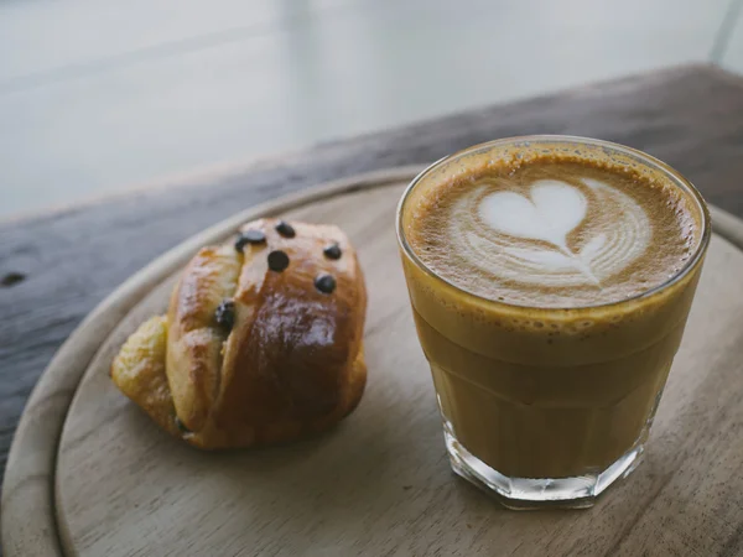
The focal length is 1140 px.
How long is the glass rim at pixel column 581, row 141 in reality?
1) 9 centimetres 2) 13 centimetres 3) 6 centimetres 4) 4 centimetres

1

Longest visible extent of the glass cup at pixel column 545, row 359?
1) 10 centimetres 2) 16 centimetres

1

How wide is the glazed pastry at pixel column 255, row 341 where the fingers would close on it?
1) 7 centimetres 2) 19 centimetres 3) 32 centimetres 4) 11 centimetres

1

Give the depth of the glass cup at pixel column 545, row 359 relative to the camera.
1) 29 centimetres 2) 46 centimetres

1

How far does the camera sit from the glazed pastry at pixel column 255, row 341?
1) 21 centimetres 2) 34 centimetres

2

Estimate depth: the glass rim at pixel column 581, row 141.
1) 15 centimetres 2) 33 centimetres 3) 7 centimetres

2

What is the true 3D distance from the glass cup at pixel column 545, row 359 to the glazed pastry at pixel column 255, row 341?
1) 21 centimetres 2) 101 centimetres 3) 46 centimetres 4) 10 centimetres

4

